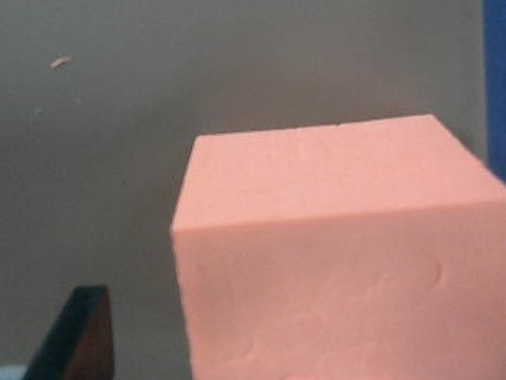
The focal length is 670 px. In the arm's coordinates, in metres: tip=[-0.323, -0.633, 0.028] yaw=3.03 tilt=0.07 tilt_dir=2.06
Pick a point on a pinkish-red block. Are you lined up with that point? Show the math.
Pinkish-red block: pixel (344, 253)
Spot straight below the gripper: (310, 302)
Error right in the picture ≈ 0.003 m
Error up in the picture ≈ 0.027 m
Picture right, in the arm's axes = (cos(yaw), sin(yaw)) = (cos(3.03), sin(3.03)) = (-0.994, 0.111)
Picture up, in the arm's axes = (-sin(yaw), cos(yaw)) = (-0.111, -0.994)
Move = error right * picture right + error up * picture up = 0.003 * (-0.994, 0.111) + 0.027 * (-0.111, -0.994) = (-0.006, -0.027) m
New position = tip + move = (-0.323, -0.633) + (-0.006, -0.027) = (-0.329, -0.660) m
Length of the move = sqrt((-0.006)^2 + (-0.027)^2) = 0.028 m
Lined up (within 0.02 m)? 0.028 >= 0.02, so no
